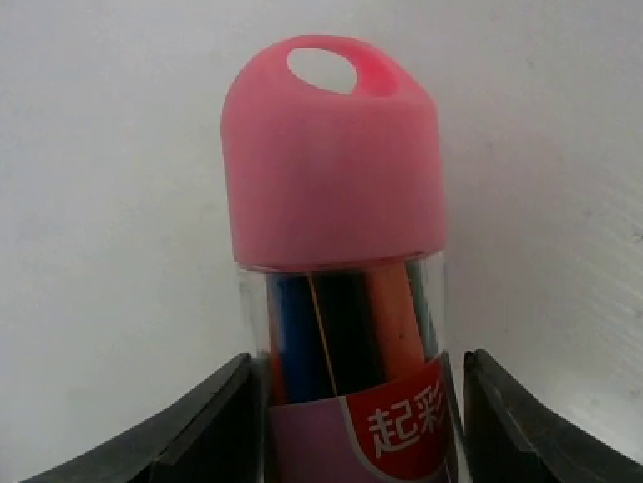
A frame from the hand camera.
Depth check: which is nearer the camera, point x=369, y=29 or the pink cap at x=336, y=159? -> The pink cap at x=336, y=159.
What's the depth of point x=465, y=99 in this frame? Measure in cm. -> Approximately 16.9cm.
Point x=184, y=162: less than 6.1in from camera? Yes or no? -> No.
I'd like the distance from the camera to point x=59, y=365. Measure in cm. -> Approximately 25.8cm.
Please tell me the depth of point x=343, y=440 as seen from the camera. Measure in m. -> Approximately 0.108m.
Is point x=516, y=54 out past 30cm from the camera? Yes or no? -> No.
